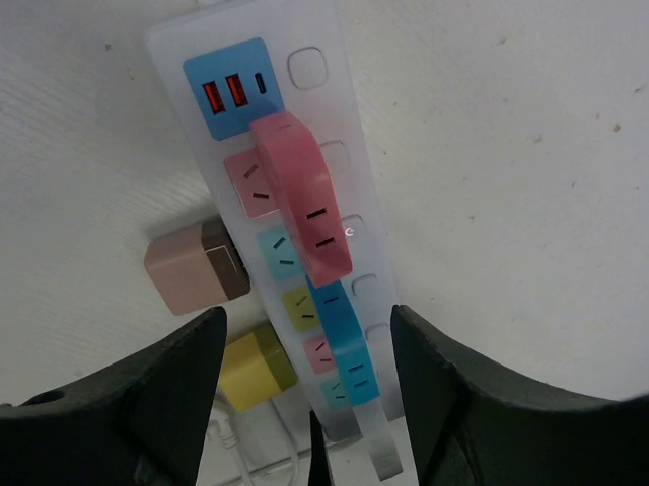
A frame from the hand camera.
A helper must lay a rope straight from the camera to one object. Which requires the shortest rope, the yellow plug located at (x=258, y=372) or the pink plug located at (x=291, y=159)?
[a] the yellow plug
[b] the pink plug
b
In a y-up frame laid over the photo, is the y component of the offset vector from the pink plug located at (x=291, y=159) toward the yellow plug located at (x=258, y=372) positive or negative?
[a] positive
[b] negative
b
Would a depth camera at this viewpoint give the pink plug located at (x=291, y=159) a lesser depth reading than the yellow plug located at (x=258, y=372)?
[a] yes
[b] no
a
